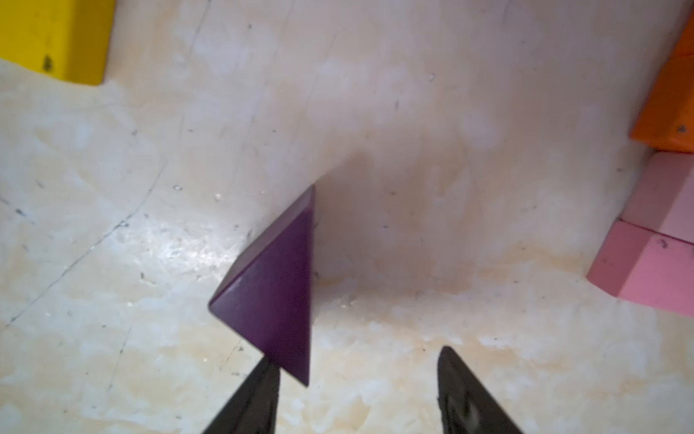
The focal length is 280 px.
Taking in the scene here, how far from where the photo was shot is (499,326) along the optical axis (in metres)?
0.13

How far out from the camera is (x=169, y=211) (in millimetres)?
101

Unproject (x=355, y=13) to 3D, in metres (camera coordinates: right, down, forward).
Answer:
(0.003, -0.063, 0.092)

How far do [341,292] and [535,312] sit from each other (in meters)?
0.10

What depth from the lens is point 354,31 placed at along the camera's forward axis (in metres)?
0.09

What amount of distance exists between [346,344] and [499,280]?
7.4cm

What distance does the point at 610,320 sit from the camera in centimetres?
14.1

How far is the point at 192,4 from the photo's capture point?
86 millimetres

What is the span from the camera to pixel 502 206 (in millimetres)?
116

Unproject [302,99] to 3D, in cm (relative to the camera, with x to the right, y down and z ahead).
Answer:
(-1.5, -3.8, 9.7)

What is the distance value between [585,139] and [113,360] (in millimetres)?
209

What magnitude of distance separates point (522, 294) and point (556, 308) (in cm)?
2.2

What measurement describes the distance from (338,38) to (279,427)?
15.5cm

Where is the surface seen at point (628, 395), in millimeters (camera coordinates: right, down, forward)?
(160, 95, 156)

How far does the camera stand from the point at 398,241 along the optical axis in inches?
4.52

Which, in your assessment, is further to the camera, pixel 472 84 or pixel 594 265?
pixel 594 265

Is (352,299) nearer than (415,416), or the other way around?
(352,299)

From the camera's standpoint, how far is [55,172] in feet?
0.31

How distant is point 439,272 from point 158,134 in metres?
0.12

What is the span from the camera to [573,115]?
110 mm
